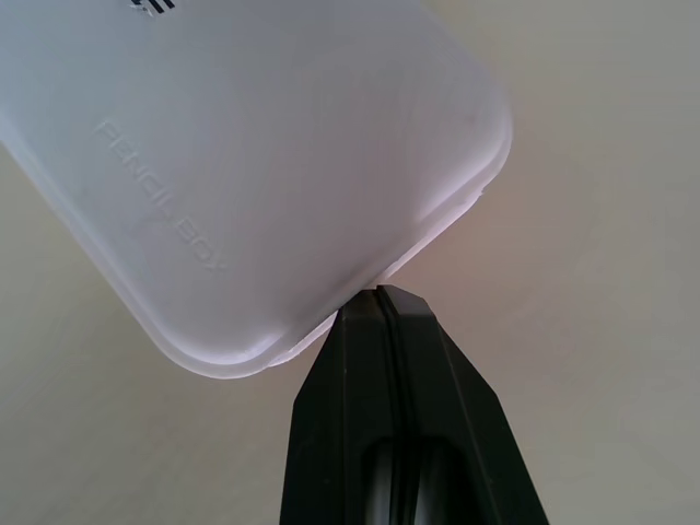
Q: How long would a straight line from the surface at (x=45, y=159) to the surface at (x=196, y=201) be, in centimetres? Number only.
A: 4.4
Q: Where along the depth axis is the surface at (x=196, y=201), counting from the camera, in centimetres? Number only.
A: 9.5
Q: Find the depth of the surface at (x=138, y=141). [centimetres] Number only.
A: 9.9
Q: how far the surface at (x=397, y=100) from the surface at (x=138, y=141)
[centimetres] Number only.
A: 6.0
